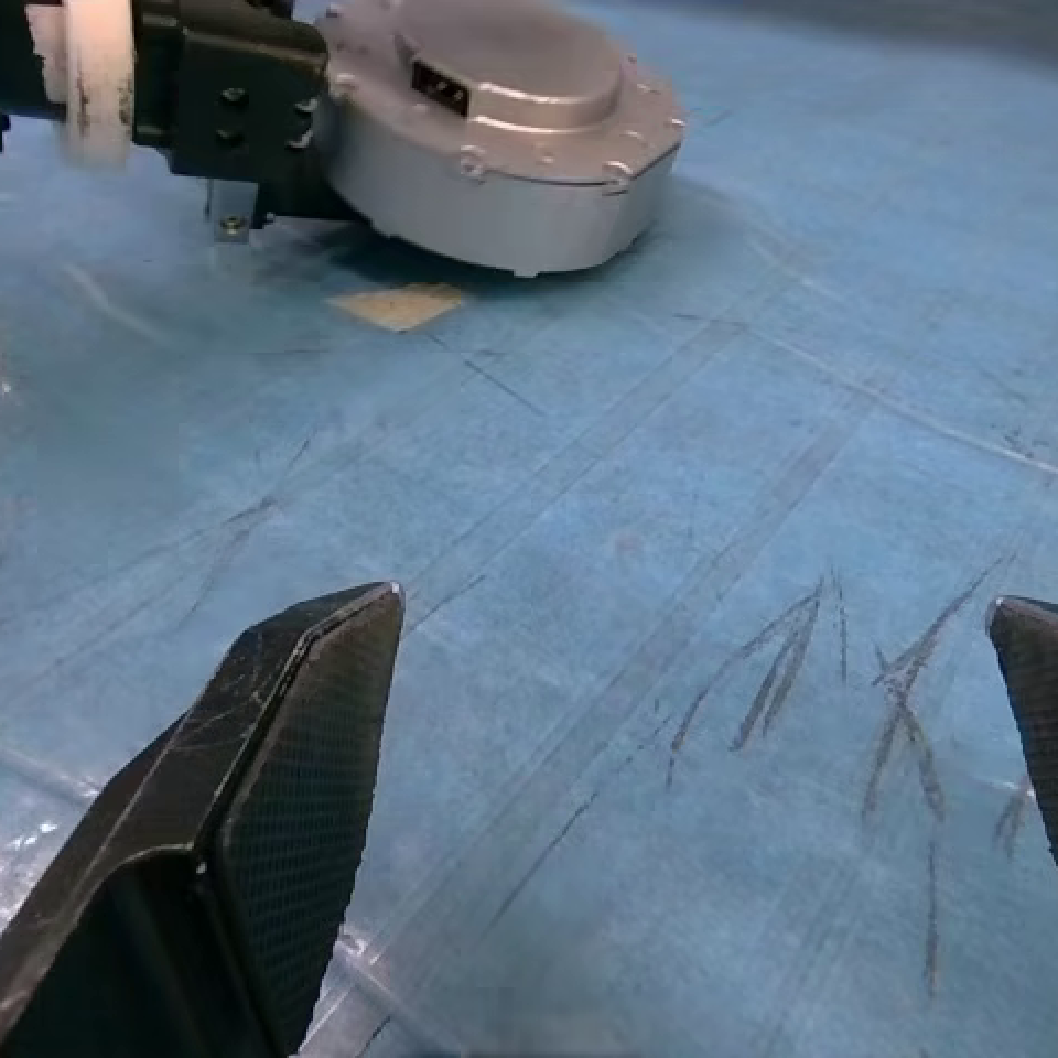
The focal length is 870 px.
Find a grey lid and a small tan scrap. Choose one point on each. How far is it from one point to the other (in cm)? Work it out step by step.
Grey lid: pixel (525, 67), depth ≈ 20.6 cm
Small tan scrap: pixel (400, 307), depth ≈ 21.5 cm
Difference in the image plane ≈ 6.4 cm
Depth difference = 21.5 − 20.6 = 0.9 cm
Distance = √(difference in the image plane² + depth difference²) = √(6.4² + 0.9²) = 6.5 cm
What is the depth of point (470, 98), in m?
0.197
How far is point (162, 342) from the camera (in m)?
0.207
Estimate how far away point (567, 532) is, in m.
0.162
